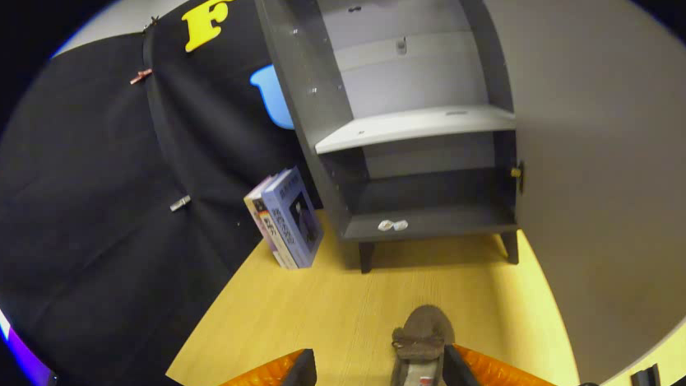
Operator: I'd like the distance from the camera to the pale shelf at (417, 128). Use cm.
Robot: 38.8 centimeters
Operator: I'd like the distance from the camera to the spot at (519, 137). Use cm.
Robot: 34.5 centimeters
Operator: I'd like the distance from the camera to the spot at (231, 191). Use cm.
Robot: 101.4 centimeters
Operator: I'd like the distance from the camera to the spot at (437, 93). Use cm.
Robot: 60.6 centimeters
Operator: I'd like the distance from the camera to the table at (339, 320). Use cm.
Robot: 47.9 centimeters
